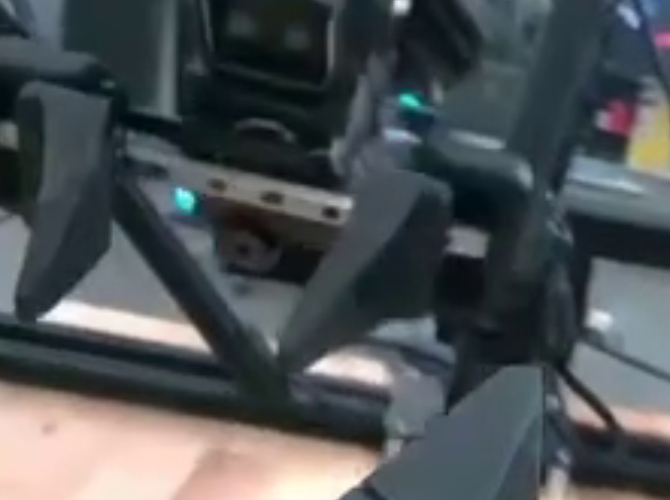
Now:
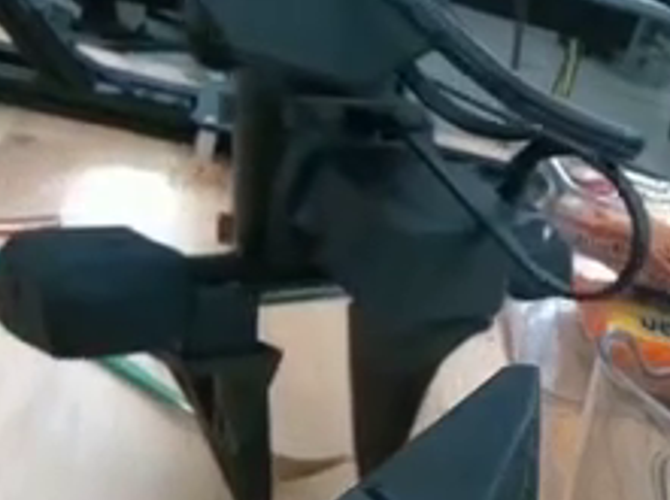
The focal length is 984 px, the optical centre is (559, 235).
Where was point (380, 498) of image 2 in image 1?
on the gripper
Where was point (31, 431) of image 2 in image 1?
out of view
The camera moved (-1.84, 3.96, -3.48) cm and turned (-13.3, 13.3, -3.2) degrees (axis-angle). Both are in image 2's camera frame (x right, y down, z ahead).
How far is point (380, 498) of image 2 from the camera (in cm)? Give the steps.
In image 1: it moves with the camera, so can't triangulate
Depth ≈ 7.2 cm
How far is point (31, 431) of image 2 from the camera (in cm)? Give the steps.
In image 1: out of view, so can't triangulate
Depth ≈ 31.8 cm
